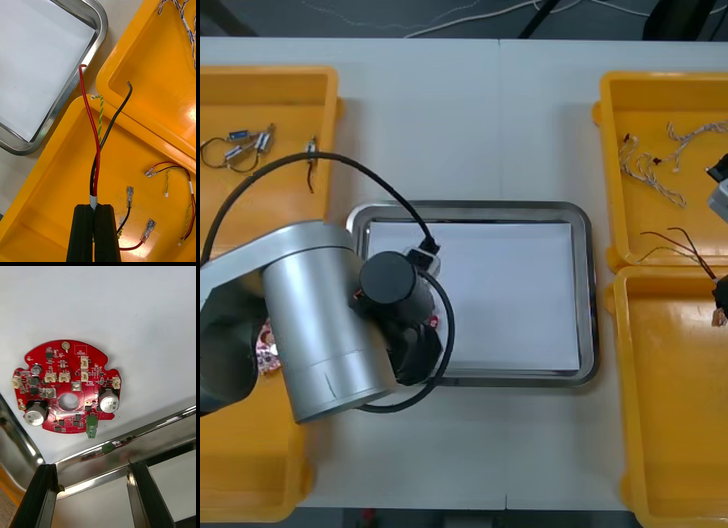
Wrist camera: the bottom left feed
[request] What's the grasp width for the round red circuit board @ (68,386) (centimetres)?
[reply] 9.0 centimetres
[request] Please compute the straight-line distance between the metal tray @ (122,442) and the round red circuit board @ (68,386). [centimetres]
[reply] It's about 7.9 centimetres.
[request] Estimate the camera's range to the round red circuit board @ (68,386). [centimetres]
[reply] The round red circuit board @ (68,386) sits about 13.7 centimetres away.
